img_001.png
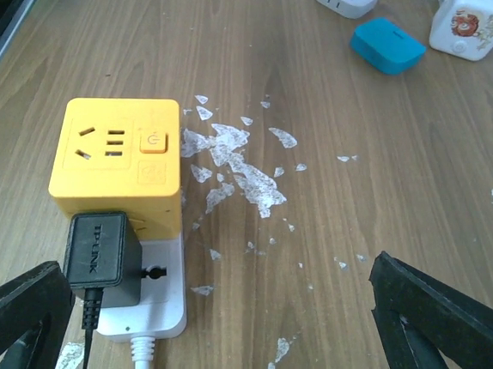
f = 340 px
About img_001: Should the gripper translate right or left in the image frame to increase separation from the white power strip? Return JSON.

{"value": "right"}

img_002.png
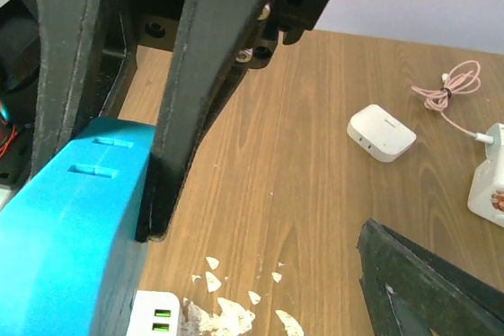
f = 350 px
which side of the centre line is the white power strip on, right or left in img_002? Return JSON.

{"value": "left"}

